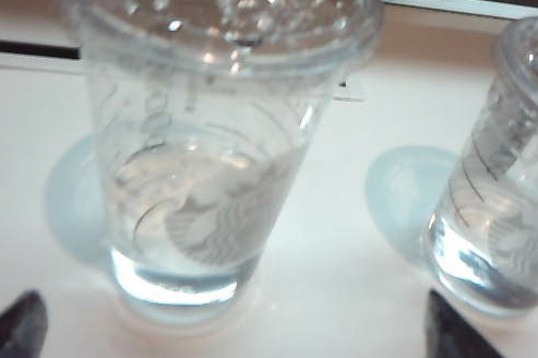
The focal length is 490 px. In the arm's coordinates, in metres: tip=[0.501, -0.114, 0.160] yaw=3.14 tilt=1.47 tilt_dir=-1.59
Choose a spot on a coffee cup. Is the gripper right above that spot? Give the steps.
Coffee cup: pixel (208, 120)
Spot straight below the gripper: below the picture
Offset right in the picture ≈ -0.012 m
Offset up in the picture ≈ 0.053 m
Picture right, in the arm's axes = (cos(yaw), sin(yaw)) = (cos(3.14), sin(3.14)) = (-1.000, 0.002)
Picture up, in the arm's axes = (-sin(yaw), cos(yaw)) = (-0.002, -1.000)
Move = offset right × picture right + offset up × picture up = -0.012 × (-1.000, 0.002) + 0.053 × (-0.002, -1.000) = (0.012, -0.053) m
Target = tip + move = (0.501, -0.114) + (0.012, -0.053) = (0.513, -0.167) m
Length of the move = √(0.012² + (-0.053)²) = 0.054 m
Lined up (within 0.02 m)? 0.054 ≥ 0.02, so no
